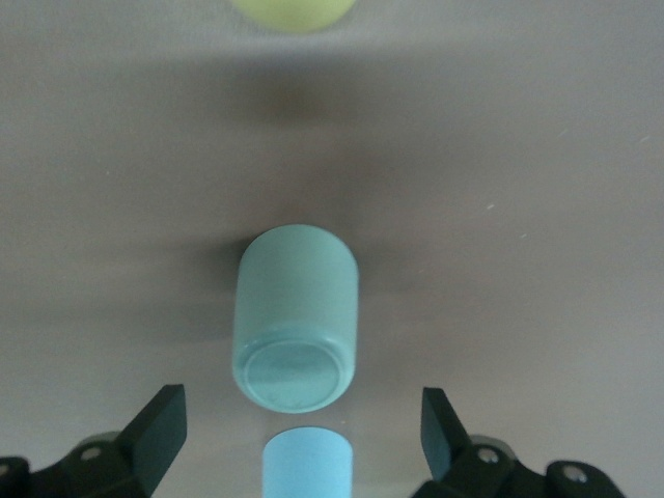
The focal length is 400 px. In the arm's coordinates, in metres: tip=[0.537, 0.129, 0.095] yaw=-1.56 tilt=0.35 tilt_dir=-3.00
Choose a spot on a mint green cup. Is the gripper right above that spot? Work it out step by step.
Mint green cup: at (296, 316)
Where the gripper would land: (308, 369)
Offset right in the picture ≈ -0.005 m
Offset up in the picture ≈ 0.022 m
Picture right, in the arm's axes = (cos(yaw), sin(yaw)) = (cos(-1.56), sin(-1.56)) = (0.011, -1.000)
Picture up, in the arm's axes = (-sin(yaw), cos(yaw)) = (1.000, 0.011)
Move = offset right * picture right + offset up * picture up = -0.005 * (0.011, -1.000) + 0.022 * (1.000, 0.011) = (0.022, 0.005) m
New position = tip + move = (0.537, 0.129) + (0.022, 0.005) = (0.559, 0.134) m
Length of the move = sqrt(0.022^2 + 0.005^2) = 0.023 m
Lined up (within 0.02 m)? 0.023 >= 0.02, so no
